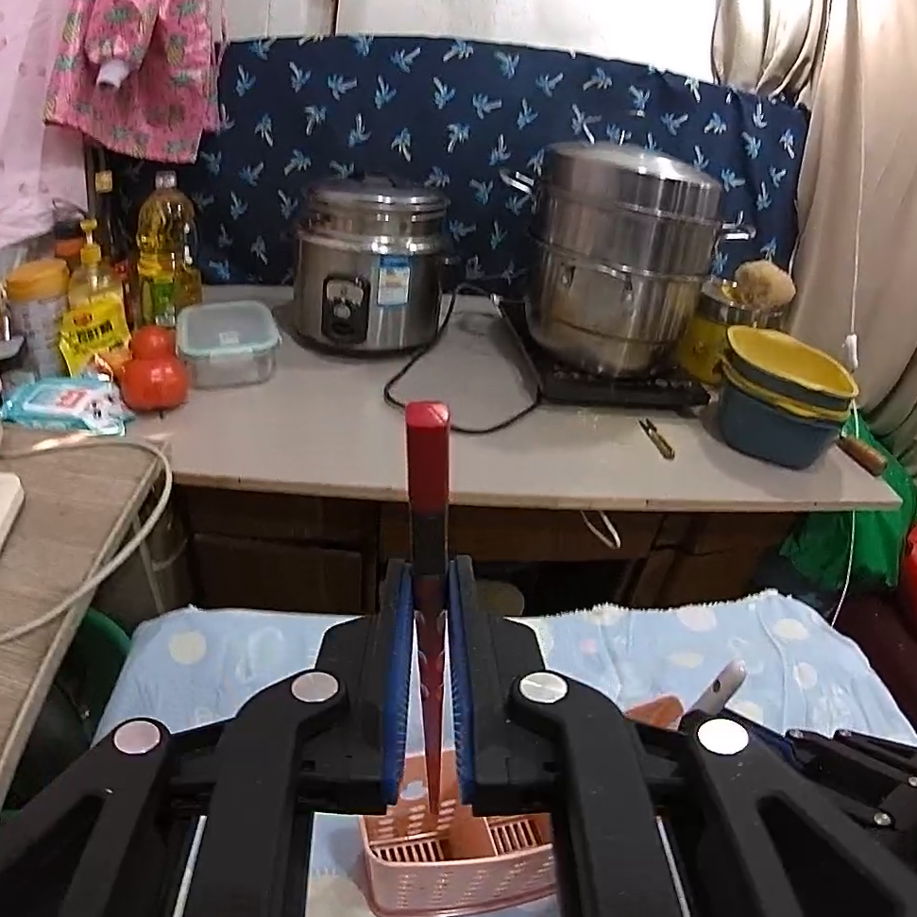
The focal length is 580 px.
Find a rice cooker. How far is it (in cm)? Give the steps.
Location: (372, 264)
Edge pixels: (362, 356), (375, 183)
Span in the image = sqrt((375 - 362)^2 + (356 - 183)^2) = 173 px
True span: about 26.2 cm
Depth = focal length * true span / span in the image = 580 * 26.2 / 173 = 87.8 cm
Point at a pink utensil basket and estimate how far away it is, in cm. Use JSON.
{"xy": [457, 869], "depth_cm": 21.5}
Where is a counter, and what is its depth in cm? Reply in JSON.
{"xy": [523, 463], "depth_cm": 70.2}
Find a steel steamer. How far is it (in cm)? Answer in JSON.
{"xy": [627, 255], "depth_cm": 73.1}
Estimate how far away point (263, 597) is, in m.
0.87
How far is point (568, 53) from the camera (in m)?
0.89
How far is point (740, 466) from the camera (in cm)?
74.4
